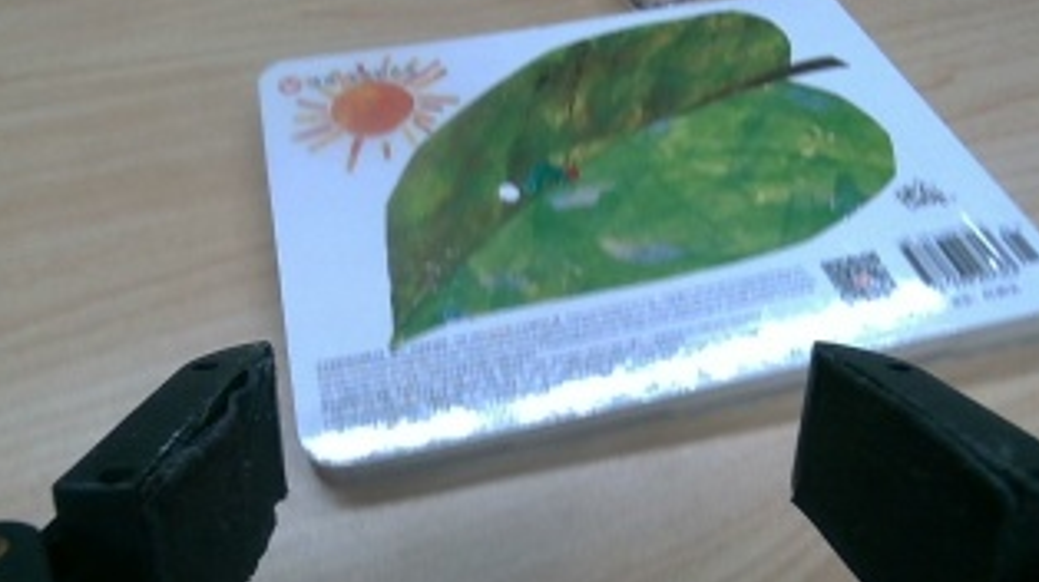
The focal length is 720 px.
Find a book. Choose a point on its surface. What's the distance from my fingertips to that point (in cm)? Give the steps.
Where the fingertips would meet: pixel (535, 385), depth ≈ 11.2 cm
Book: pixel (603, 203), depth ≈ 18.0 cm
Forward = object depth − fingertip depth = 18.0 − 11.2 = 6.8 cm
Right of the fingertips ≈ 2.4 cm
Down from the fingertips ≈ -4.2 cm
Total distance = √(forward² + right² + down²) = √(6.8² + 2.4² + (-4.2)²) = 8.3 cm
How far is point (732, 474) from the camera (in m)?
0.155
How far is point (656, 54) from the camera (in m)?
0.207
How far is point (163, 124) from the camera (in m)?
0.209
